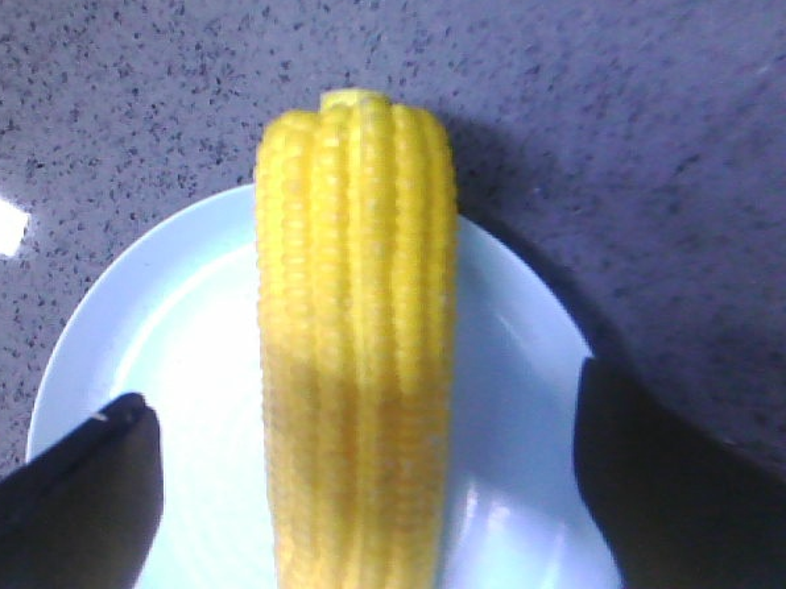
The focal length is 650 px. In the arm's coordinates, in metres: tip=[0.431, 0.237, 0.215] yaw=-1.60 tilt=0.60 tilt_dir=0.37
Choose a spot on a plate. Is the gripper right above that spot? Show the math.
Plate: pixel (162, 328)
Where the gripper would land: (422, 420)
Offset right in the image: about -0.096 m
Offset up in the image: about 0.028 m
Image right, in the arm's axes = (cos(yaw), sin(yaw)) = (cos(-1.60), sin(-1.60)) = (-0.029, -1.000)
Image up, in the arm's axes = (-sin(yaw), cos(yaw)) = (1.000, -0.029)
Move = offset right * image right + offset up * image up = -0.096 * (-0.029, -1.000) + 0.028 * (1.000, -0.029) = (0.031, 0.095) m
Target = tip + move = (0.431, 0.237) + (0.031, 0.095) = (0.462, 0.332) m
Distance to move = sqrt(0.031^2 + 0.095^2) = 0.100 m
Lined up (within 0.02 m)? 0.100 >= 0.02, so no
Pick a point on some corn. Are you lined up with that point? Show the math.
Corn: pixel (356, 214)
Where the gripper would land: (422, 420)
Offset right in the image: about -0.009 m
Offset up in the image: about 0.047 m
Image right, in the arm's axes = (cos(yaw), sin(yaw)) = (cos(-1.60), sin(-1.60)) = (-0.029, -1.000)
Image up, in the arm's axes = (-sin(yaw), cos(yaw)) = (1.000, -0.029)
Move = offset right * image right + offset up * image up = -0.009 * (-0.029, -1.000) + 0.047 * (1.000, -0.029) = (0.047, 0.008) m
Target = tip + move = (0.431, 0.237) + (0.047, 0.008) = (0.478, 0.245) m
Distance to move = sqrt(0.047^2 + 0.008^2) = 0.048 m
Lined up (within 0.02 m)? 0.048 >= 0.02, so no
